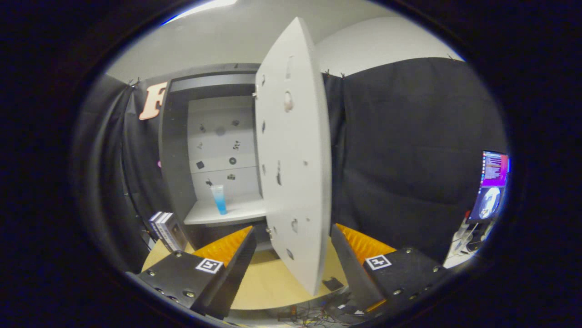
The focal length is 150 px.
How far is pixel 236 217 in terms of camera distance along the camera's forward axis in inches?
19.87

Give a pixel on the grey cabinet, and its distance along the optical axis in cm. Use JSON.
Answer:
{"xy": [175, 151], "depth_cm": 47.4}

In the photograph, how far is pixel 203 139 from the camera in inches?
25.37

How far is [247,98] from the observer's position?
27.69 inches

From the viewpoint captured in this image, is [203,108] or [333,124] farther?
[333,124]

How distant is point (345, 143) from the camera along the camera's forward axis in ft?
3.606

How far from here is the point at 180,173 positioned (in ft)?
1.658

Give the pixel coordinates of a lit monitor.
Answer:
(491, 185)

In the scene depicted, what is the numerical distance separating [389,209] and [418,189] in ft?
0.833

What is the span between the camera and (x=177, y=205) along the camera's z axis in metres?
0.425

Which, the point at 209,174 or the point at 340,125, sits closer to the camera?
the point at 209,174

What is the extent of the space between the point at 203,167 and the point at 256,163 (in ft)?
0.949

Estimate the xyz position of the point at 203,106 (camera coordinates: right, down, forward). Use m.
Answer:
(-0.483, -0.387, 0.615)

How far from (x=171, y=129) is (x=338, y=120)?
3.505ft

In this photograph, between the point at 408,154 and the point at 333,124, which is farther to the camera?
the point at 333,124

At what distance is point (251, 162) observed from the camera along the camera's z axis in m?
0.758

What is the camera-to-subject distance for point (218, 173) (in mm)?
695

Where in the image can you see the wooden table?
(268, 282)

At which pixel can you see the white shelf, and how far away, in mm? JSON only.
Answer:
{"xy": [240, 212], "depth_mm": 547}

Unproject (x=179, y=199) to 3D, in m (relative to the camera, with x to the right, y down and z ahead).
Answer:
(-0.459, 0.135, 0.457)

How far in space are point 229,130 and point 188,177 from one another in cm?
34.3
